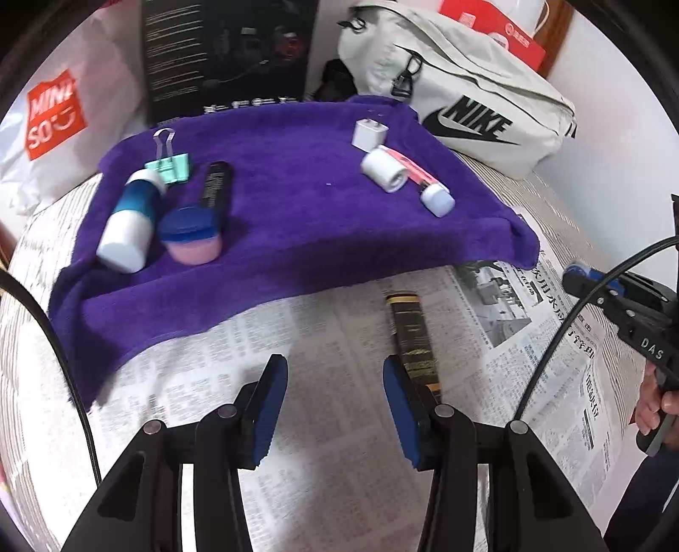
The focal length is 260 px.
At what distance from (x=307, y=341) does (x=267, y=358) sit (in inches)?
0.95

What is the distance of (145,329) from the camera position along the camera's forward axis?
0.373 feet

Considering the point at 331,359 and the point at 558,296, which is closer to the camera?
the point at 331,359

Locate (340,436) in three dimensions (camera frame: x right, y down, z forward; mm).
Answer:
(2, 72, 120)

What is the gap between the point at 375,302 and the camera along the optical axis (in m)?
0.16

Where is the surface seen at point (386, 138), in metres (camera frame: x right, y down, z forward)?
(0.060, -0.185, 0.262)

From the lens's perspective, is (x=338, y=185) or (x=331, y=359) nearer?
(x=331, y=359)

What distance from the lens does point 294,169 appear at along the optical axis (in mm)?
208

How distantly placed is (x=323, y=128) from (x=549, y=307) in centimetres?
29.8

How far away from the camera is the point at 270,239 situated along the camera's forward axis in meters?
0.17

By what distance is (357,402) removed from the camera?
130mm

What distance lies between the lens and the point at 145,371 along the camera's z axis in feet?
0.38

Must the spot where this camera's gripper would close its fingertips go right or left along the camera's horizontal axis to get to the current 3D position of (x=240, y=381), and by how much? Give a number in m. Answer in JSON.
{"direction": "left", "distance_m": 0.050}

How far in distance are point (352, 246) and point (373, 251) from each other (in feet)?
0.04

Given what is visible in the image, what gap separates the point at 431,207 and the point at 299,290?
0.13m

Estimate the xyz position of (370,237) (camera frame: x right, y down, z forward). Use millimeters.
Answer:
(19, -31, 136)

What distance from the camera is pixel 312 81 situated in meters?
0.32

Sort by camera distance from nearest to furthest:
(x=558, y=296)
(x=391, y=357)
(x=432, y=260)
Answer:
1. (x=391, y=357)
2. (x=432, y=260)
3. (x=558, y=296)

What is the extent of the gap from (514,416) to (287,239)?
198mm

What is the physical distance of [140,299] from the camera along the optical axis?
0.10 m

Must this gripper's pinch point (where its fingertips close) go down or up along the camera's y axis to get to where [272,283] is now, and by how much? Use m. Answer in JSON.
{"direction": "up", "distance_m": 0.041}

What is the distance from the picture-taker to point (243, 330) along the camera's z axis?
14.0 cm

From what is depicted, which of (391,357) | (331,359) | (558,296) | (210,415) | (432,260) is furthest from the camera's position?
(558,296)

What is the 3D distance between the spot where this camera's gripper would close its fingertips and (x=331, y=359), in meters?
0.01

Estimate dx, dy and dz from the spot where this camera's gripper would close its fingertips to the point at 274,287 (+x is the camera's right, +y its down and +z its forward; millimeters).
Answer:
(-32, -39, 6)

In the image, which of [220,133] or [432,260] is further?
[220,133]

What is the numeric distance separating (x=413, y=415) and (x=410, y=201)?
186 millimetres
